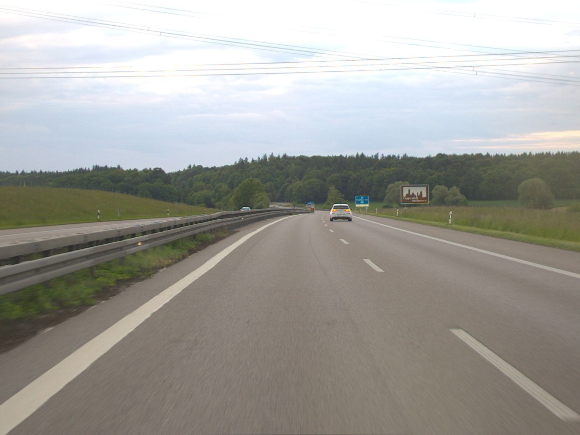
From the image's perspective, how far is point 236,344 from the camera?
12762 millimetres

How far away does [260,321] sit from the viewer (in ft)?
50.4

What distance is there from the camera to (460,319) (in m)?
15.7

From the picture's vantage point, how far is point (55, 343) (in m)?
12.9

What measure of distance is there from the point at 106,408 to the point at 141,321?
20.6 feet

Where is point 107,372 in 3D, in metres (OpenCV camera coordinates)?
(-1.59, 1.34, 10.79)

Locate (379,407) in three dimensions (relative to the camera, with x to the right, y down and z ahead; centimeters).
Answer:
(66, 139, 918)

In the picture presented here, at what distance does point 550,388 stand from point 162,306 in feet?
26.6

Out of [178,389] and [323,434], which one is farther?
[178,389]

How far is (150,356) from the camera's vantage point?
466 inches

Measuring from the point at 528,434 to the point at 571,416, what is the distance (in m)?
0.82

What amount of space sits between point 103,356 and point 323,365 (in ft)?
7.02

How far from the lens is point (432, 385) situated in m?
10.1

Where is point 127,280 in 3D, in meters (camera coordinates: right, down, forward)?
(-2.96, 1.14, 22.72)

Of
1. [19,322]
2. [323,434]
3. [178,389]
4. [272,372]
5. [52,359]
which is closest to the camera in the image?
[323,434]

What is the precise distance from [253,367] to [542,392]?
8.90 ft

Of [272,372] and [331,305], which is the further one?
[331,305]

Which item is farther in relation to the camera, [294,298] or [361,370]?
[294,298]

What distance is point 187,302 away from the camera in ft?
59.1

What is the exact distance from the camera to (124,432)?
8085 mm

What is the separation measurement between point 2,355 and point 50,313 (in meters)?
4.17

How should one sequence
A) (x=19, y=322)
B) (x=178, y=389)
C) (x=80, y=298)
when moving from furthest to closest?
(x=80, y=298) → (x=19, y=322) → (x=178, y=389)

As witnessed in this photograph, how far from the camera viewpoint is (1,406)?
9.03m
